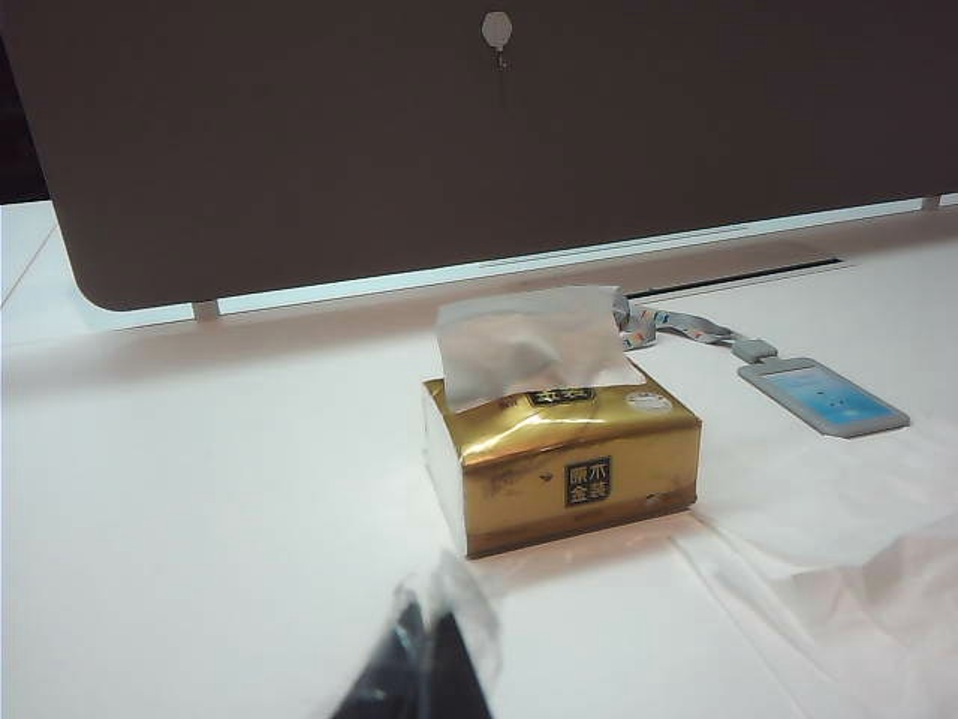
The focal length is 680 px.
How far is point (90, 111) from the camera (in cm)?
56.0
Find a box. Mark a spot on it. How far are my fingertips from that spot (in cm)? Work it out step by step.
Where the fingertips would meet: pixel (425, 633), depth ~ 9.5 cm
Box: pixel (530, 468), depth ~ 33.9 cm
Forward = object depth - fingertip depth = 33.9 - 9.5 = 24.4 cm
Right of the fingertips ~ 2.9 cm
Down from the fingertips ~ 1.6 cm
Distance = sqrt(forward**2 + right**2 + down**2) = sqrt(24.4**2 + 2.9**2 + 1.6**2) = 24.6 cm
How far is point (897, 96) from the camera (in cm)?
88.5
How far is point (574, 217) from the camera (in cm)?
77.7
